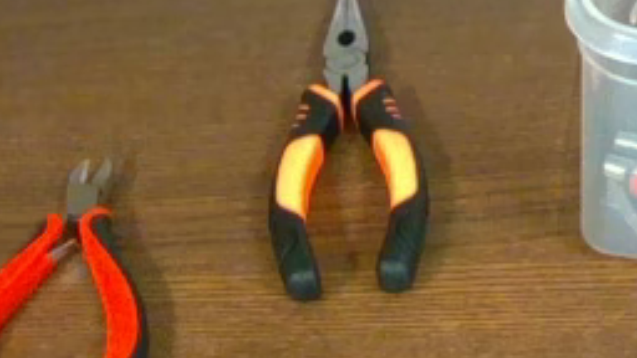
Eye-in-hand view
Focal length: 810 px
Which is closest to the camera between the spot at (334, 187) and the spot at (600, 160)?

The spot at (600, 160)

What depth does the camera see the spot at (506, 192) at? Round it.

11 in

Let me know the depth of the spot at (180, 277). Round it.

11 in

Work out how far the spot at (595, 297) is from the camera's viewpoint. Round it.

10 in

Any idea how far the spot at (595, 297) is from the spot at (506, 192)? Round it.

2 in

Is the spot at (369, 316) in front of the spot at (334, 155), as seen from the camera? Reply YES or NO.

YES

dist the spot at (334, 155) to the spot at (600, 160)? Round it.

5 in

